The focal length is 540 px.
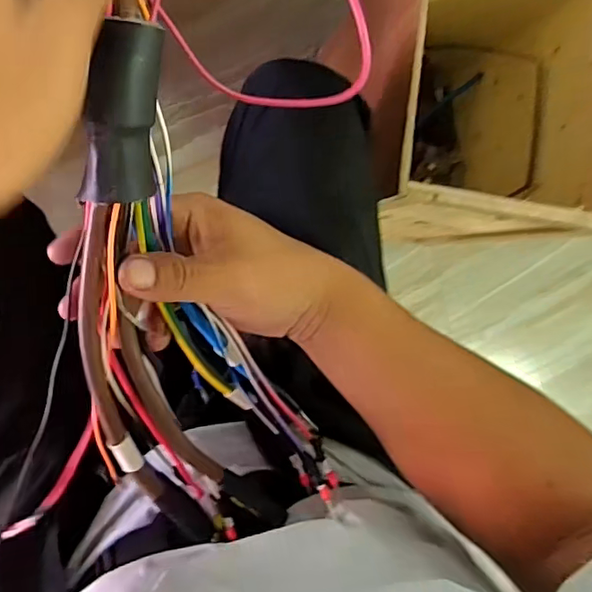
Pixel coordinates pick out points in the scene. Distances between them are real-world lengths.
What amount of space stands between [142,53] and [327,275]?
0.151m

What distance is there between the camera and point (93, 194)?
222mm

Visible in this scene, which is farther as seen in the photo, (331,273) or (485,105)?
(485,105)

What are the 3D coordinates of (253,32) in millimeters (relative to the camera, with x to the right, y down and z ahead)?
(-94, -552, 1055)

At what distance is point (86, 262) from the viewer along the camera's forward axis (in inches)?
9.35

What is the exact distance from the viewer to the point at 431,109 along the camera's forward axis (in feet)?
3.559

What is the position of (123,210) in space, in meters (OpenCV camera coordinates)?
(-0.080, -0.039, 0.230)

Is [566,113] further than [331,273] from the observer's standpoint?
Yes

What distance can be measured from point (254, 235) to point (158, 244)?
0.053 m

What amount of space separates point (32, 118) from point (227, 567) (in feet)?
0.841

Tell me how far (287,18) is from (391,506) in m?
0.944

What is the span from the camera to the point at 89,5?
0.150 m

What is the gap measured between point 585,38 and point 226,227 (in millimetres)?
688

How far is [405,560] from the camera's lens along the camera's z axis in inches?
12.90

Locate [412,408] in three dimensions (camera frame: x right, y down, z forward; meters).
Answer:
(0.058, 0.058, 0.319)

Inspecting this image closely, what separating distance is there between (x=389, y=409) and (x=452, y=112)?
2.826 ft

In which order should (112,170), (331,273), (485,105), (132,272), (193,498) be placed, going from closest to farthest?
(112,170) < (132,272) < (331,273) < (193,498) < (485,105)

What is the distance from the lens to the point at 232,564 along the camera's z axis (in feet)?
1.014

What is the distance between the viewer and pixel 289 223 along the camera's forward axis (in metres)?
0.495

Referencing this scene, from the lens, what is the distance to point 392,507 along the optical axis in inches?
14.99

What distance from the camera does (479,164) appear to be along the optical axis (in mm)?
948

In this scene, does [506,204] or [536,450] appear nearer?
[536,450]

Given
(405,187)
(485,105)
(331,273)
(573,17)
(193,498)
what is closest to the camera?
(331,273)
